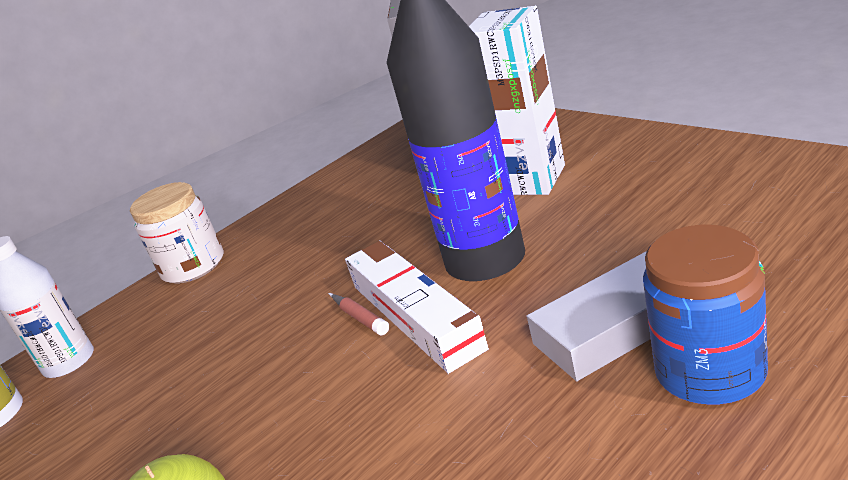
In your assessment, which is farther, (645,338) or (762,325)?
(645,338)

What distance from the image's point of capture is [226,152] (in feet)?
10.113

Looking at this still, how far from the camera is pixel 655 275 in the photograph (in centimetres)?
55.3

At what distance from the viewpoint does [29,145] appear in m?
2.753

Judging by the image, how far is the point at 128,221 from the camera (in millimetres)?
2745

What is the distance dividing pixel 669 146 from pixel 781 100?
5.155 feet

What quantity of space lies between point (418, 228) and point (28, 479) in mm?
474

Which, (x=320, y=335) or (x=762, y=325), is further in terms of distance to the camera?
(x=320, y=335)

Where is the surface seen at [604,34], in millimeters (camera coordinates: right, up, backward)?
(724, 824, -3142)

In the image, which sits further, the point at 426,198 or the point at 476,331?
the point at 426,198

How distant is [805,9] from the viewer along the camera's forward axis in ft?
9.302

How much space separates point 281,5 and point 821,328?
2.772 metres

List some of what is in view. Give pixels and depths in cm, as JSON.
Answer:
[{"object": "box", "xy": [521, 97], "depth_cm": 85.9}]

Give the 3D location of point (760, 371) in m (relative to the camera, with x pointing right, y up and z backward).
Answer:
(0.248, -0.097, -0.577)

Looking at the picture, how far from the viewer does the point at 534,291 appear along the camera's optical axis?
76.5 centimetres

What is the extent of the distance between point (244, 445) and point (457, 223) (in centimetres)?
28.6

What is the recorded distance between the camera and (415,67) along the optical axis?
0.690 m

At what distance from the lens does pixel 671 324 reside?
0.558 metres
